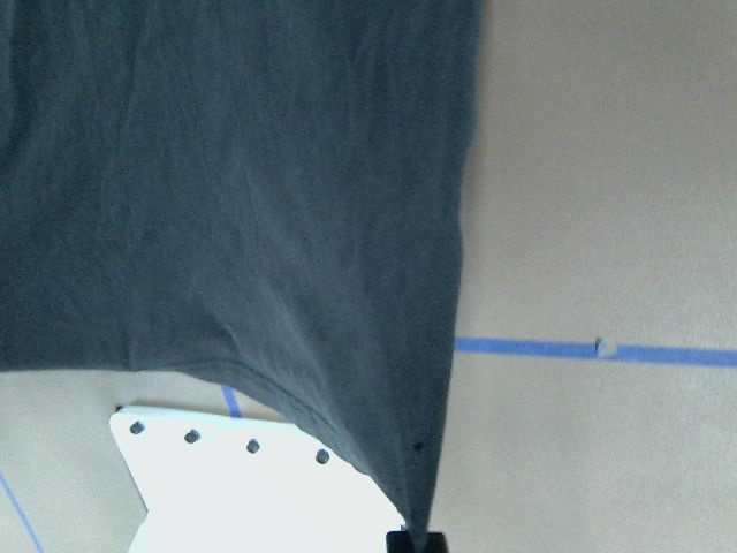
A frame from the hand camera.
The distance from the camera to the spot at (481, 445) is 341 mm.
The spot at (630, 151) and the spot at (207, 192) differ in depth, and the closer of them is the spot at (630, 151).
From the viewpoint of this photo, the spot at (659, 131) is 232 mm away.
Of the spot at (562, 188) and the spot at (486, 490), the one farther from the camera is the spot at (486, 490).
The 3D distance between the spot at (684, 494) and the spot at (486, 490) comes to 116 mm.
